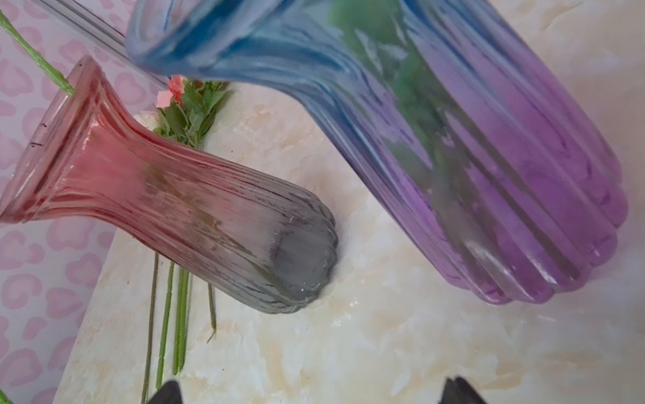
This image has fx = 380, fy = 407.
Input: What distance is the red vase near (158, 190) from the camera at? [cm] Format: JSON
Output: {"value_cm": 22.8}
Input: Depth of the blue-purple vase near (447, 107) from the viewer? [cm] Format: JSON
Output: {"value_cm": 11.8}
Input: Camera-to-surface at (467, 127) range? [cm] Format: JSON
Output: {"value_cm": 12.4}
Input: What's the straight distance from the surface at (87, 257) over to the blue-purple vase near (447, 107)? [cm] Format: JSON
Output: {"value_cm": 81.8}
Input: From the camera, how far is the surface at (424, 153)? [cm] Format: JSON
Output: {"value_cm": 12.9}
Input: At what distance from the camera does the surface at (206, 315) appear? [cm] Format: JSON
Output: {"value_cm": 41.5}
